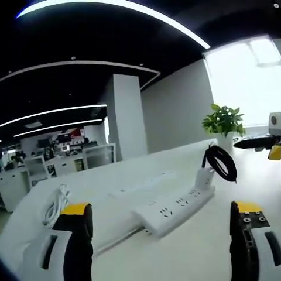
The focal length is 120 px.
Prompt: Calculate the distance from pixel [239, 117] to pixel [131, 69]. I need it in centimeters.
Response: 276.6

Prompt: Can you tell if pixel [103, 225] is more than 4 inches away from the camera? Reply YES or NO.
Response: YES

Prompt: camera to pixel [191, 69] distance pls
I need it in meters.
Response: 2.306

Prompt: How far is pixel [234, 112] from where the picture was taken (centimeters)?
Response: 73.0

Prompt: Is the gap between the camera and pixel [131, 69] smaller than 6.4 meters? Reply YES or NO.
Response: YES

